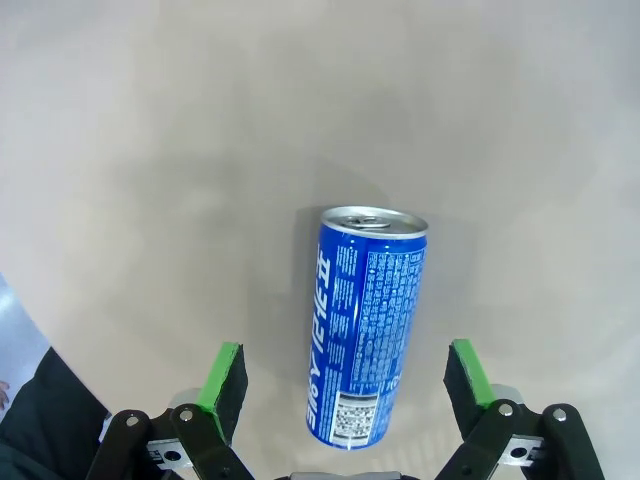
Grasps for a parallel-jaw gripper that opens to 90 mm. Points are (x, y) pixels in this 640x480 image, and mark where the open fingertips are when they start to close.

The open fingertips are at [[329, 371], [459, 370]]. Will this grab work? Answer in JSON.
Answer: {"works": false, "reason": "finger_hits_object"}

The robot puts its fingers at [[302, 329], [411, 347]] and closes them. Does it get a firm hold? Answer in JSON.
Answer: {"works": true}

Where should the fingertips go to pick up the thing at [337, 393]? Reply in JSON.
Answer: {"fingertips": [[294, 322], [420, 336]]}

